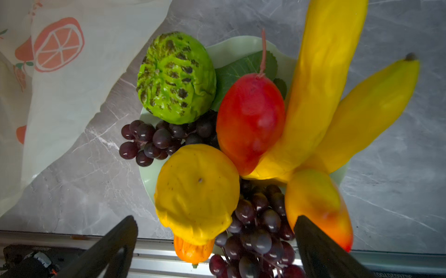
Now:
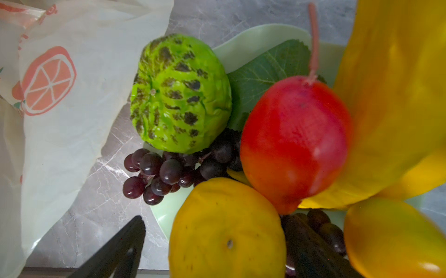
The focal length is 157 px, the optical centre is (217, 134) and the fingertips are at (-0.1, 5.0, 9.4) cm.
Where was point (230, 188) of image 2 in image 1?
[205, 148]
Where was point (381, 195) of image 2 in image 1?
[311, 167]
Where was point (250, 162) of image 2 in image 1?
[221, 130]
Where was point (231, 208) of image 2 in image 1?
[204, 158]
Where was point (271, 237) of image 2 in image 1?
[228, 180]
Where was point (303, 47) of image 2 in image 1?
[272, 57]
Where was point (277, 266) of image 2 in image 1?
[231, 197]
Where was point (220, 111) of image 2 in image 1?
[205, 93]
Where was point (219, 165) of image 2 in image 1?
[201, 139]
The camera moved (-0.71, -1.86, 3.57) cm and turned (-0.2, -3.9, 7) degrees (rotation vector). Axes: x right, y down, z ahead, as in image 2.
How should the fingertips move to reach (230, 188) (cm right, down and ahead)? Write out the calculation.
Same point in image 1: (205, 148)
Lens distortion: small
Corrected for the turn = (205, 148) rotated by (0.2, 3.9, -7) degrees = (217, 148)
Shift in y = 148 - 188 = -40 px
Pixels from centre = 148 - 134 = 14 px
Depth = (focal length · move down - pixels from centre · move ahead) / shift = (157 · (-1.86) - 14 · 3.57) / (-40) = (-292.02 - 49.98) / (-40) = -342 / (-40) = 8.6 cm
Right of the camera = (x - centre x) · depth / focal length = (230 - 217) · 8.6 / 157 = 0.7 cm
Down from the camera = (y - centre y) · depth / focal length = (188 - 134) · 8.6 / 157 = 3.0 cm
Offset = (right, down, depth) - fingertips = (0.7, 3.0, 8.6) - (-0.1, 5.0, 9.4) = (0.8, -2.0, -0.8) cm
Would closing now pinch that exact spot? no
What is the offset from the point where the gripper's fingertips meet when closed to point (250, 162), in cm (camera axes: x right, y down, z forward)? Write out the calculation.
Same point in image 1: (221, 130)
Lens distortion: small, but non-square pixels can throw off triangulation
Depth ≈ 8.3 cm
Right of the camera = (x - centre x) · depth / focal length = (250 - 217) · 8.3 / 157 = 1.7 cm
Down from the camera = (y - centre y) · depth / focal length = (162 - 134) · 8.3 / 157 = 1.5 cm
Offset = (right, down, depth) - fingertips = (1.7, 1.5, 8.3) - (-0.1, 5.0, 9.4) = (1.8, -3.5, -1.1) cm
Would closing now pinch that exact spot? no
